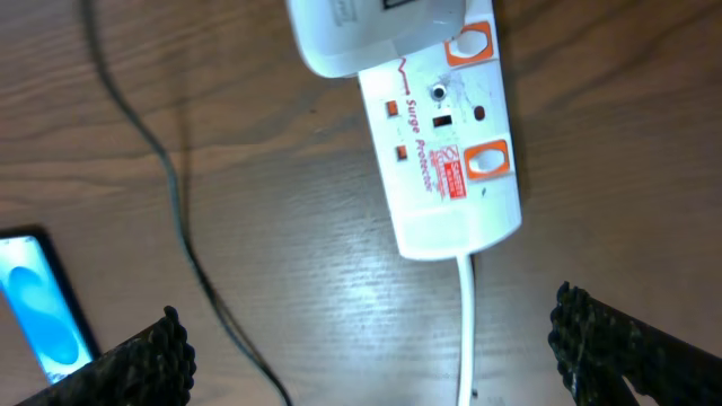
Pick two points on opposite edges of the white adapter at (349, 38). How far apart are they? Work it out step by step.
Actual size ≈ 6.1 cm
Edges: (296, 38), (448, 38)
Size in the image = 448 - 296 = 152 px
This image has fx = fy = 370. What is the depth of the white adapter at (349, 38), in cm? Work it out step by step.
Depth = focal length · actual size / size in the image = 370 · 6.1 / 152 = 14.8 cm
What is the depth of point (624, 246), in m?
0.19
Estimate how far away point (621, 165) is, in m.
0.18
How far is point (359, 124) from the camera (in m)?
0.21
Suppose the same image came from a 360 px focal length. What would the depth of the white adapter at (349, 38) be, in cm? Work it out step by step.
Depth = focal length · actual size / size in the image = 360 · 6.1 / 152 = 14.4 cm
